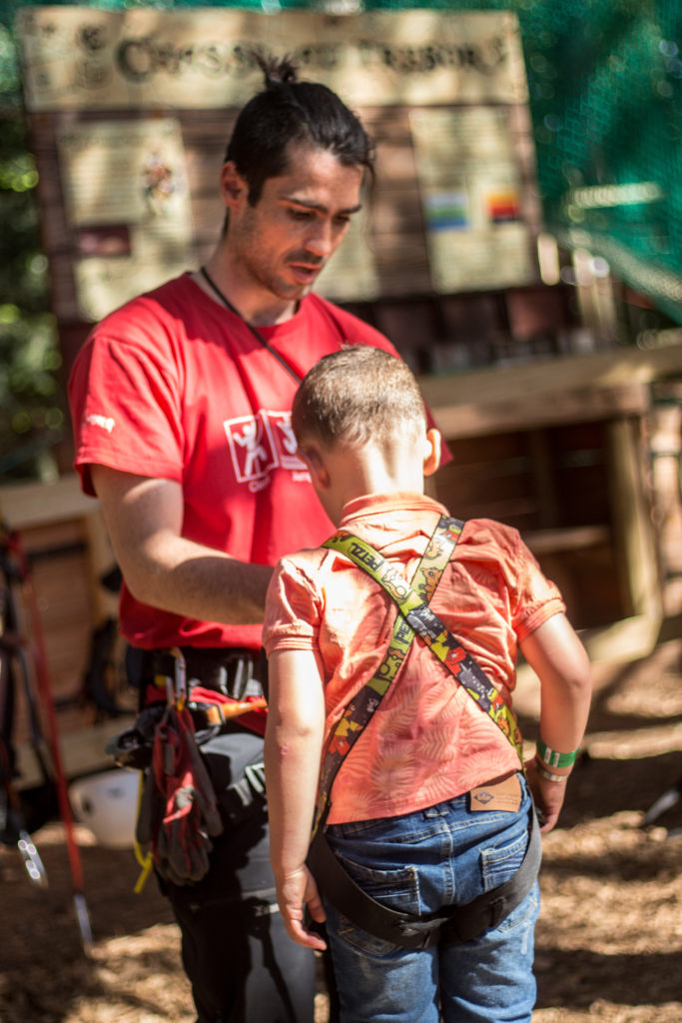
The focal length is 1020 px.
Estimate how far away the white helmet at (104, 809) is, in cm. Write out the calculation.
Endpoints: (114, 769), (114, 849)
Physical size ≈ 32.3 cm
Size in the image = 849 − 769 = 80 px
Distance = focal length × physical size / size in the image = 1020 × 32.3 / 80 = 411.8 cm
